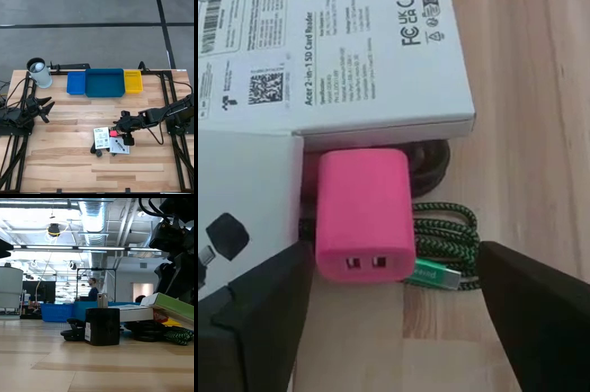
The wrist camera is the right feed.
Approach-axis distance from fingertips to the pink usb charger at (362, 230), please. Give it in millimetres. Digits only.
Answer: 7
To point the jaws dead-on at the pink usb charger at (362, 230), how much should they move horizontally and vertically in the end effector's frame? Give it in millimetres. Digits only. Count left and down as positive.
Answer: (11, -5)
